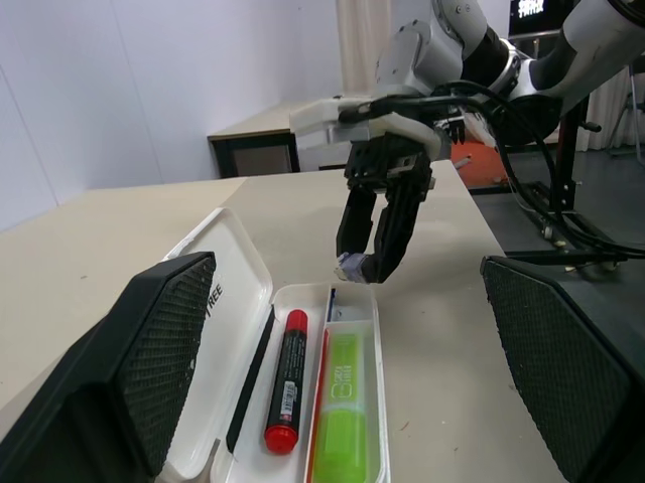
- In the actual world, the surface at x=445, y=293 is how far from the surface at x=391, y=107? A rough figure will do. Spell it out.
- One hundred seventy-two millimetres.
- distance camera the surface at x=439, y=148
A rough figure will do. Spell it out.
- Two hundred seventy-six millimetres.
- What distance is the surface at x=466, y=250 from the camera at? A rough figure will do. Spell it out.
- Four hundred millimetres.
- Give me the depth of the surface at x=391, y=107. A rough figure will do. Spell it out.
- Two hundred thirty-three millimetres.
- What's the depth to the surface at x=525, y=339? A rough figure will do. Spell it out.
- Eighty-three millimetres.
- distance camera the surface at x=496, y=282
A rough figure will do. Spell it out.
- Ninety-eight millimetres.
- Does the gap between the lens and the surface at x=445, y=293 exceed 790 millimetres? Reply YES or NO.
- NO.
